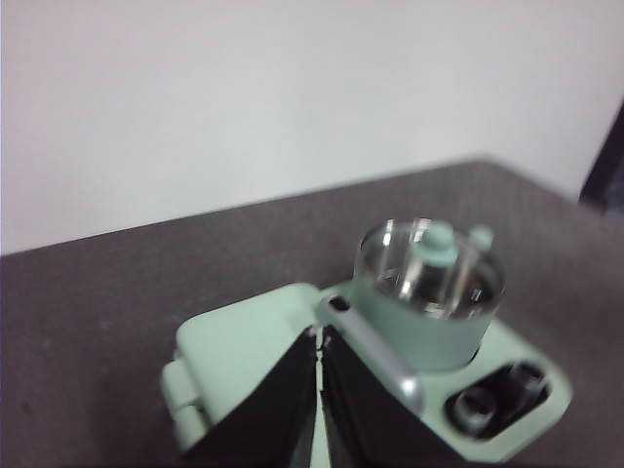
For alignment with the pot at [420, 323], what lateral step should the arm take? right: 9.5 cm
How far should I advance the hand so its fingertips are level with the pot at [420, 323]? 25.8 cm
